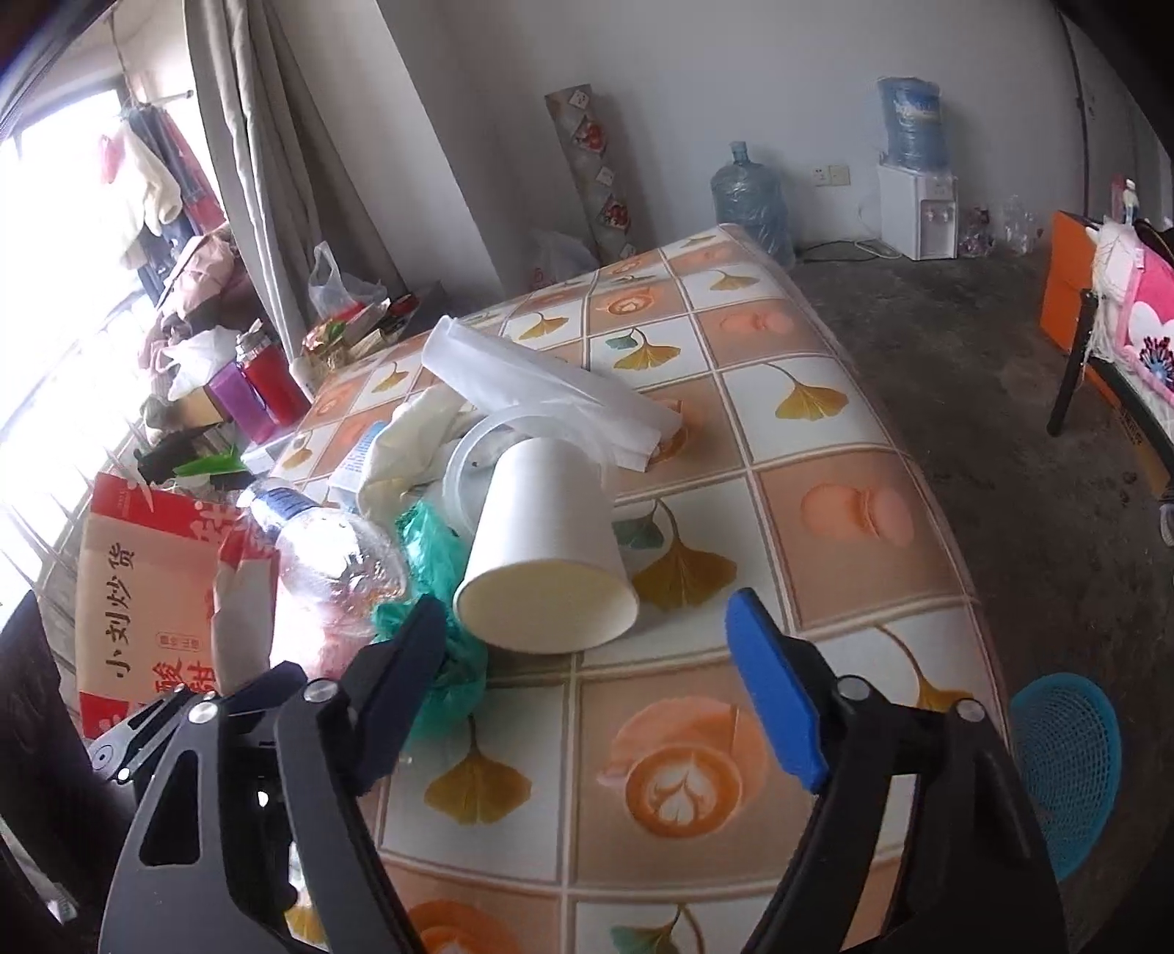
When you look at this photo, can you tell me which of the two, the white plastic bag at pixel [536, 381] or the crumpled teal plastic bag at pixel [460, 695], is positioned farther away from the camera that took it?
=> The white plastic bag lies farther out.
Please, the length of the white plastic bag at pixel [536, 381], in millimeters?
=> I'd say 148 millimeters.
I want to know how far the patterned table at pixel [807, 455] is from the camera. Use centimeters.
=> Estimated at 23.4 centimeters.
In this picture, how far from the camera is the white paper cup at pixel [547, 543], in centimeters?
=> I'd say 16.5 centimeters.
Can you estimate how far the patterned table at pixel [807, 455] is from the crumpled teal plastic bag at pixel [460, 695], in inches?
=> approx 8.6 inches
